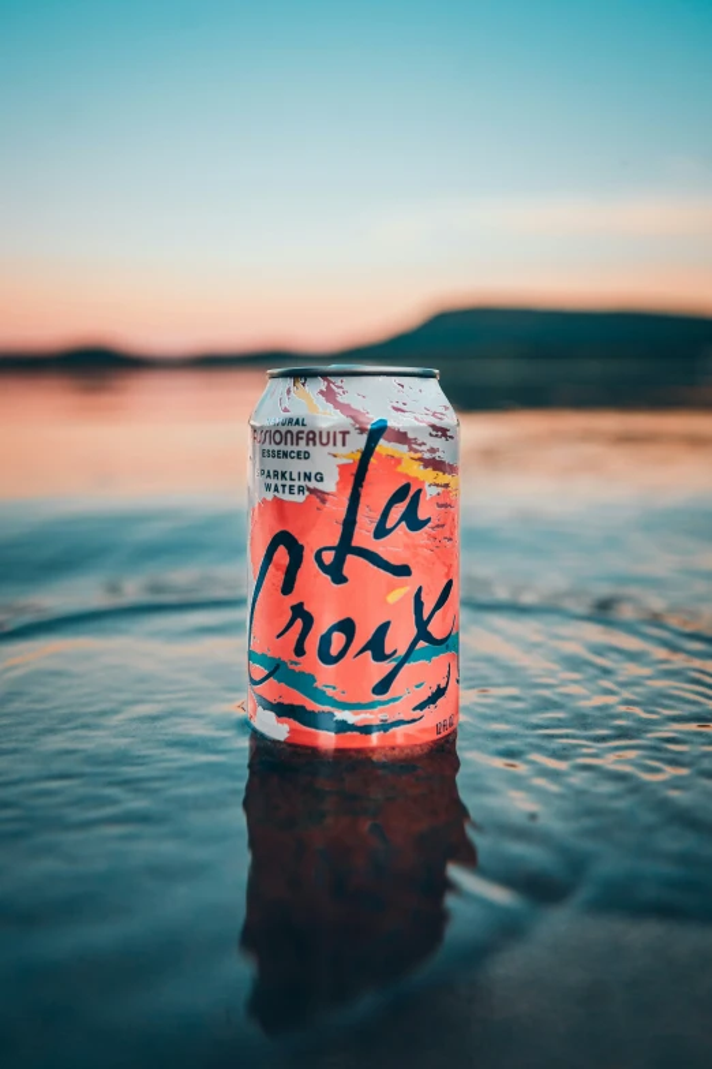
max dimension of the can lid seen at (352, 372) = 5.4 centimeters
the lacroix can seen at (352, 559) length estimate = 12.0 centimeters
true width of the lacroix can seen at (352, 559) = 6.5 centimeters
